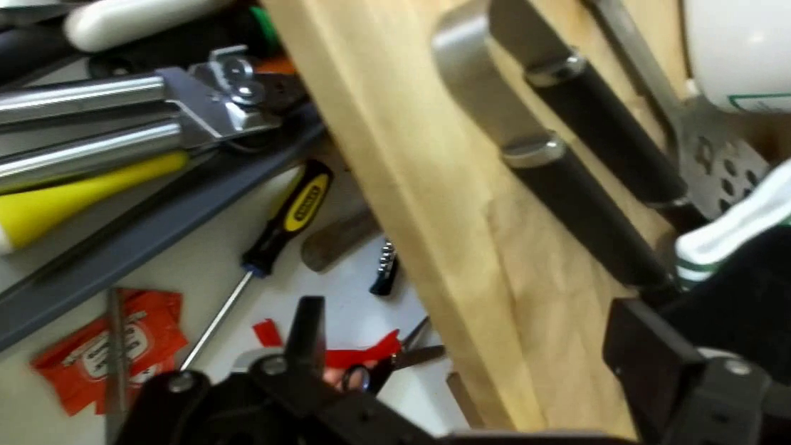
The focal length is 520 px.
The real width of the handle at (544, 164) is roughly 2.6 centimeters.
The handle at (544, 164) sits 23.4 centimeters from the camera.
